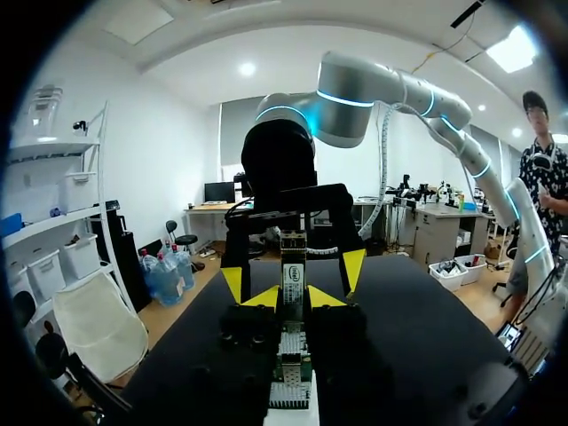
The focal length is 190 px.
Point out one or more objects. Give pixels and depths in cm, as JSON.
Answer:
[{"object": "module", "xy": [293, 271], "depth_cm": 10.5}]

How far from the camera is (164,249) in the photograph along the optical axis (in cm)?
167.8

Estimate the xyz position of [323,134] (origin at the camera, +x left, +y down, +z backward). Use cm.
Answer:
(-5.3, -14.2, -29.6)

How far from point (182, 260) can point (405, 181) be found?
104.00 inches

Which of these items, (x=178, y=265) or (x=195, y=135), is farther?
(x=195, y=135)

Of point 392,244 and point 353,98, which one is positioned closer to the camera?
point 353,98

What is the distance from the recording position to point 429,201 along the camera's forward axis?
2.208 meters

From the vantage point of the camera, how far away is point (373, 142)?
2660mm

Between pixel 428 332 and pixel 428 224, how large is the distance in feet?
5.735

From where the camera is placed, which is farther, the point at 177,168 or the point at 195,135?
the point at 195,135

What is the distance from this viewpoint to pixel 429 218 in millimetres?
1529

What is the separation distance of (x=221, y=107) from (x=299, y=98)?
11.151 feet

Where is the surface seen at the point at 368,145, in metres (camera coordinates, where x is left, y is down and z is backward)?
(-1.226, -1.161, -2.681)

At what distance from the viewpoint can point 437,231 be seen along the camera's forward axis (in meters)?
1.444

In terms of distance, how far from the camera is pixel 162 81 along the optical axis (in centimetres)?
152.8

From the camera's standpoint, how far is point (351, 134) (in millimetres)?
280

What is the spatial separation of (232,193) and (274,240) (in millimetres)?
1072

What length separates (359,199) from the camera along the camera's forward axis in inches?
101.21
